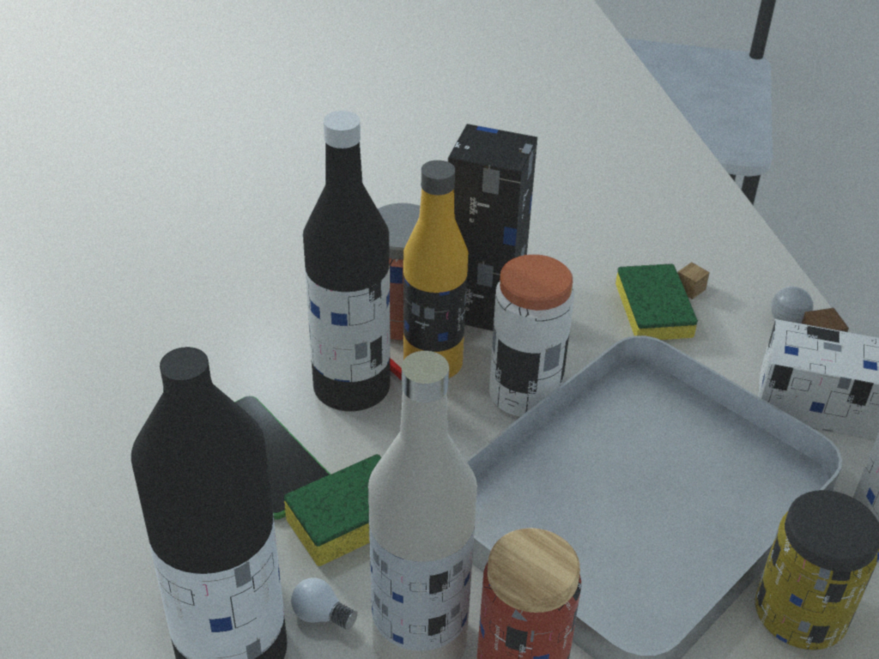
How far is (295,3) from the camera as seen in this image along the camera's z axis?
176.4 cm

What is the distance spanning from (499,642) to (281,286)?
0.547m

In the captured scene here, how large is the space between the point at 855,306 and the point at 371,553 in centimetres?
192.2

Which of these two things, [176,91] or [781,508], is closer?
[781,508]

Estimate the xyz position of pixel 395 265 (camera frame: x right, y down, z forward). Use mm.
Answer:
(-43, -62, 1142)

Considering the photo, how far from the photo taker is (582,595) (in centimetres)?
98.0

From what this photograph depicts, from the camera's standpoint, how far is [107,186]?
4.604 feet

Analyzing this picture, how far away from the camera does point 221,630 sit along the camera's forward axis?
84.9 centimetres

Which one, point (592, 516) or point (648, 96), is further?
point (648, 96)

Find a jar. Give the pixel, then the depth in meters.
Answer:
(818, 569), 0.885 meters

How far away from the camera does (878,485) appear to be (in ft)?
3.340

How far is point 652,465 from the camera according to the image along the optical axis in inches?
42.88

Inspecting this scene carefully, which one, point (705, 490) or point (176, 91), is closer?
point (705, 490)

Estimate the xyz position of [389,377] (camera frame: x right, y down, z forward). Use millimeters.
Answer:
(-49, 47, 1150)

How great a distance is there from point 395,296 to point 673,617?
40.9 cm

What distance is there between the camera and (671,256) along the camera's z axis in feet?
4.357

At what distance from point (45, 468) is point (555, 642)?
50.7 centimetres

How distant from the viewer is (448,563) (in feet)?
2.726
